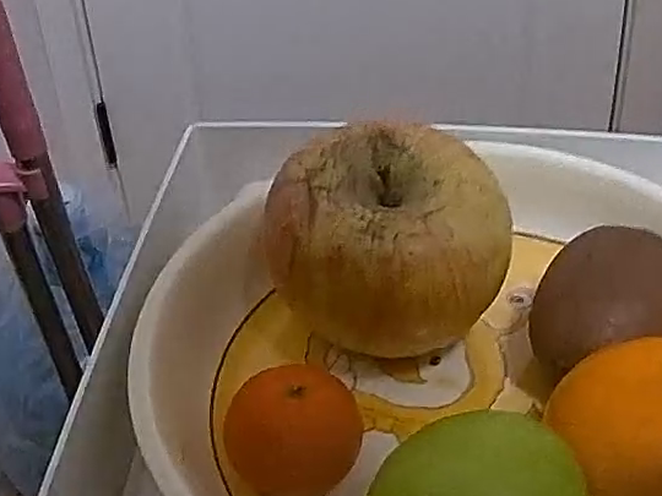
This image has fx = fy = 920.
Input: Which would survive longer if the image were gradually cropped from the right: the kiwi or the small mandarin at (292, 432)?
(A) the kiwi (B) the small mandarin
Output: B
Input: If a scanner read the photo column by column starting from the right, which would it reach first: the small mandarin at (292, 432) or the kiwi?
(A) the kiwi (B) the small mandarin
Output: A
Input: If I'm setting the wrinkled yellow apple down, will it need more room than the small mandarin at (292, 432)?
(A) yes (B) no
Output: A
